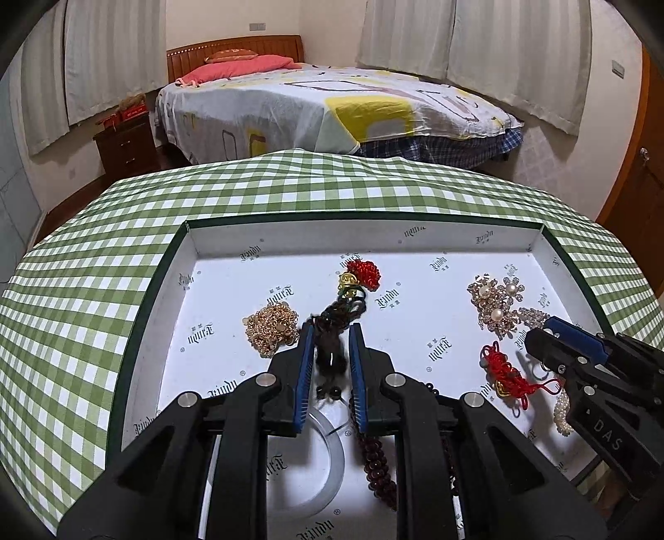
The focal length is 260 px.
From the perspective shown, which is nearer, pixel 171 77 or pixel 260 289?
pixel 260 289

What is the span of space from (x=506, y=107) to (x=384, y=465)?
5.548 feet

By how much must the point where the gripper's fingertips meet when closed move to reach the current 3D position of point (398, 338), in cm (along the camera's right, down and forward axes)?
(4.0, 0.8, 1.7)

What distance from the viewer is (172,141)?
1.265 metres

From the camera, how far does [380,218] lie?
0.181 meters

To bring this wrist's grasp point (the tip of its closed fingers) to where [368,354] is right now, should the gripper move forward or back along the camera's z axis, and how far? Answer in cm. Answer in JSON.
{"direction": "back", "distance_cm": 3.7}

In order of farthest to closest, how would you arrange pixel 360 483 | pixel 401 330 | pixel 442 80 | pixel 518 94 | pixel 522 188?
pixel 442 80, pixel 518 94, pixel 522 188, pixel 401 330, pixel 360 483

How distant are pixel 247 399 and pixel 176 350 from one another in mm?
97

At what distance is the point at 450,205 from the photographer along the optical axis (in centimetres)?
24.5

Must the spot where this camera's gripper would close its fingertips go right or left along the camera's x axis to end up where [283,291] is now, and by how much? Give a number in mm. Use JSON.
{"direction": "left", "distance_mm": 33}

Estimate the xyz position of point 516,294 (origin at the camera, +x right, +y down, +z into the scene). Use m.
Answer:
(0.150, 0.022, 0.169)

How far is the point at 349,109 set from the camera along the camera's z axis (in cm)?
36.0

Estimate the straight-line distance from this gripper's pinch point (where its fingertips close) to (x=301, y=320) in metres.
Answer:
0.030

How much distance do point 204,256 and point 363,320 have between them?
0.435 feet

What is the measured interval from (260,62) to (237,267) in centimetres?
204.6

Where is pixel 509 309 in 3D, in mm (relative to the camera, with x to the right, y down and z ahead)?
(135, 32, 160)

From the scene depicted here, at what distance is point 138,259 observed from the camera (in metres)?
0.186

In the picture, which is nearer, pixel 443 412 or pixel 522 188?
pixel 443 412

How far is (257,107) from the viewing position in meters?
0.459

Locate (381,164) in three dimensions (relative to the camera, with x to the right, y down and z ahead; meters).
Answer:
(0.076, -0.162, 0.371)

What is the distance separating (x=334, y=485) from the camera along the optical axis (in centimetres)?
8.5

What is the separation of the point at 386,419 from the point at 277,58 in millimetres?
2271

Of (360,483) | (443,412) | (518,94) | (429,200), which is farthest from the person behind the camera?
(518,94)

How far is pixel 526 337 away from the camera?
0.413 feet

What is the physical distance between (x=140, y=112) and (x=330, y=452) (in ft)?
6.856

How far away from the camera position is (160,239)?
8.08 inches

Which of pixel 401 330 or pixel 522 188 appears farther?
pixel 522 188
